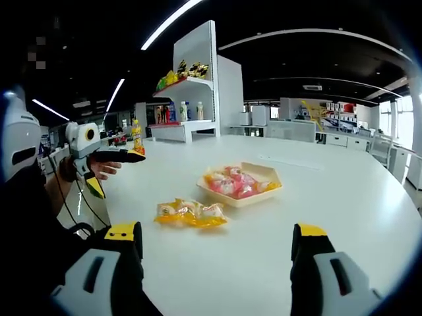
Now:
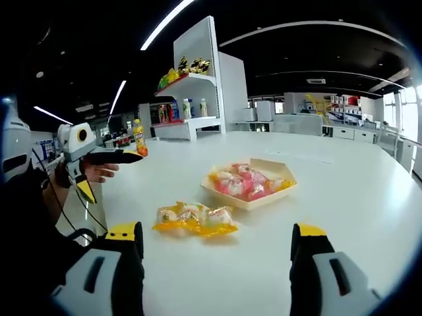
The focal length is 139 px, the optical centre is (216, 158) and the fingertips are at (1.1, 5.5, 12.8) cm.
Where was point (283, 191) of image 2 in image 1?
[269, 192]
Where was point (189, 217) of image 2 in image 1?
[186, 211]
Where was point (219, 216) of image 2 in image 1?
[212, 211]
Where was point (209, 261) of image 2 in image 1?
[203, 248]
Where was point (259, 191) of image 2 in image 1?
[247, 191]
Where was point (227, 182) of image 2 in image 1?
[220, 183]
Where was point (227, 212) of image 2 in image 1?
[218, 208]
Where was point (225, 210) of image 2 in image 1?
[217, 206]
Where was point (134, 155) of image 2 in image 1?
[138, 155]
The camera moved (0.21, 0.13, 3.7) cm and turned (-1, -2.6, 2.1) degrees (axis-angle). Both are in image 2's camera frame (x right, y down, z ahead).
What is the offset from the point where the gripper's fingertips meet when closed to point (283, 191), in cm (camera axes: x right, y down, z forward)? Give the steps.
Match in image 1: (269, 192)
Lens distortion: small
Without the rotation = (269, 192) rotated by (1, 2.6, -2.1) degrees = (277, 188)
Shift in x = 277 − 283 = -6 px, too small to triangulate
Depth ≈ 22.4 cm
Right of the camera ≈ 12.0 cm
Down from the camera ≈ 6.0 cm
From the fingertips = (right, down, depth) − fingertips = (12.0, 6.0, 22.4) − (1.1, 5.5, 12.8) = (10.9, 0.5, 9.6) cm
Between the fingers? no
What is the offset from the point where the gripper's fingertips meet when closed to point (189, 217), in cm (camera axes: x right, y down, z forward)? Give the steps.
Match in image 1: (186, 211)
Lens distortion: small
Without the rotation = (186, 211) rotated by (1, 2.6, -2.1) degrees = (195, 209)
Shift in y = 209 − 217 = -8 px, too small to triangulate
Depth ≈ 20.0 cm
Right of the camera ≈ -4.2 cm
Down from the camera ≈ 9.2 cm
From the fingertips = (right, down, depth) − fingertips = (-4.2, 9.2, 20.0) − (1.1, 5.5, 12.8) = (-5.3, 3.7, 7.2) cm
Between the fingers? no
